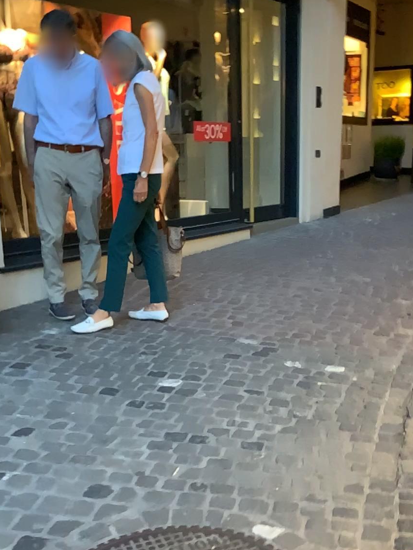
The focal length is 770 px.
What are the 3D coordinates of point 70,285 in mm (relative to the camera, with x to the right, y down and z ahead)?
(-840, 70, 4830)

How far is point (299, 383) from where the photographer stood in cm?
362

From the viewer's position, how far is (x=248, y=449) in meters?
2.94

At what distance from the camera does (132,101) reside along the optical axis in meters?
4.55

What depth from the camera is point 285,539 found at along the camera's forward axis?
2309 mm

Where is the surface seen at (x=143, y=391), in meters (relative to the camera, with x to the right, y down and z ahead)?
(-0.29, 0.53, 3.53)

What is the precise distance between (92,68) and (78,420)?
243cm

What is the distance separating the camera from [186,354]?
4.04 meters

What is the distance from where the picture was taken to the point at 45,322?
4685 millimetres

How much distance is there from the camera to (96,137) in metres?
4.78

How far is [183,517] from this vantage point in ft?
8.05

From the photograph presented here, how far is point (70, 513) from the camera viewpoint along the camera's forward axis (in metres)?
2.48

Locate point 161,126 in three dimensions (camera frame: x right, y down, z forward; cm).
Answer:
(-26, -87, 464)
